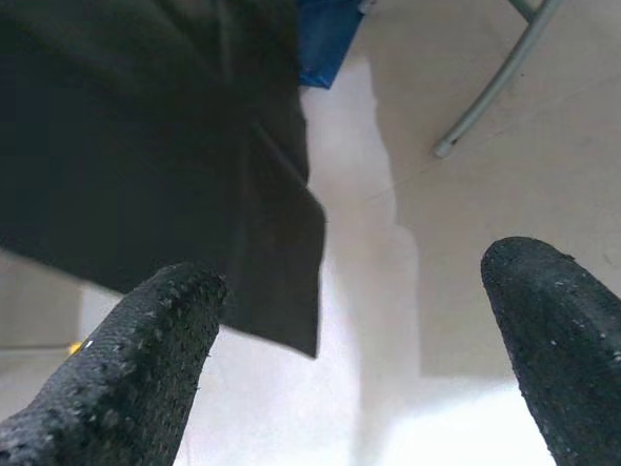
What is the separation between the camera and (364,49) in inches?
35.40

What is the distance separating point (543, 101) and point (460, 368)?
0.437 meters

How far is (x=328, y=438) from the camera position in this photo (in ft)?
2.165

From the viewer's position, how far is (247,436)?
73.1 centimetres

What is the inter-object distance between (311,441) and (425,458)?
18.4cm

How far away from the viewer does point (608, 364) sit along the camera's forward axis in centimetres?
5.9

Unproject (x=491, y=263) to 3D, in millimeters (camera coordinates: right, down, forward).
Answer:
(41, 7, 95)

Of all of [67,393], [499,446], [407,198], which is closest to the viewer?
[67,393]

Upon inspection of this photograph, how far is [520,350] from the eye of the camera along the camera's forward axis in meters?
0.082

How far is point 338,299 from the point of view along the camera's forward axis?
73.6 centimetres

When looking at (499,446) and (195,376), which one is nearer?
(195,376)

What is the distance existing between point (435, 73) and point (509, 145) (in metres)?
0.218

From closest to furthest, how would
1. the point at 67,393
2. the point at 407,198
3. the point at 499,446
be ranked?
the point at 67,393 → the point at 499,446 → the point at 407,198

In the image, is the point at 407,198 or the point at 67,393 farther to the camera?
the point at 407,198

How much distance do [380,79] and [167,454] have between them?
2.847 feet

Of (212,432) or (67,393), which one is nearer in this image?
(67,393)

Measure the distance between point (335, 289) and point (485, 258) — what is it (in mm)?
653

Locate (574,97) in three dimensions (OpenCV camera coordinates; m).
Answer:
(0.405, -0.209, 0.646)

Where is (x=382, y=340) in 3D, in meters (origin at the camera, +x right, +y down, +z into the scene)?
(0.113, 0.171, 0.672)

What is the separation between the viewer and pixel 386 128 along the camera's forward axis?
0.805 meters

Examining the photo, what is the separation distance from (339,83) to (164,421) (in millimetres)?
905

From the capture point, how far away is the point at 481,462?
539 millimetres

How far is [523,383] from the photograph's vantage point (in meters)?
0.082
